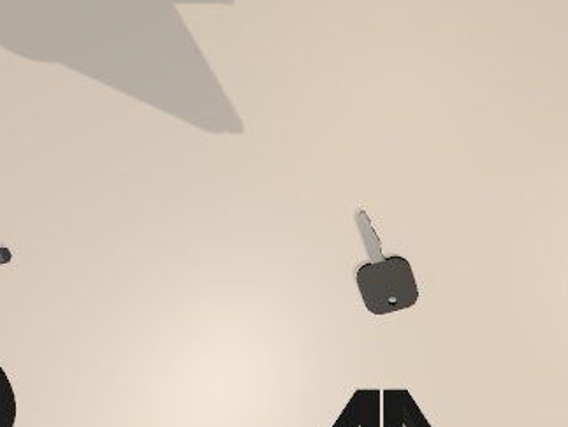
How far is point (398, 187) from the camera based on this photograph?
0.808 feet

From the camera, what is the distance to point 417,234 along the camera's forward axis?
0.822ft

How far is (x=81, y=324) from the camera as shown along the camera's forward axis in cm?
29.7

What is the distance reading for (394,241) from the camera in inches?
9.98

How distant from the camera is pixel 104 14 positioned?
251 millimetres

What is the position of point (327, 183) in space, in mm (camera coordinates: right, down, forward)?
(20, -12, 252)

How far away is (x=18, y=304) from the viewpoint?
30.0cm

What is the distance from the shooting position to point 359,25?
9.12 inches

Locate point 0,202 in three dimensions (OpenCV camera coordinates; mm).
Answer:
(-123, -3, 285)

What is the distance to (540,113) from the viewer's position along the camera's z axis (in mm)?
226

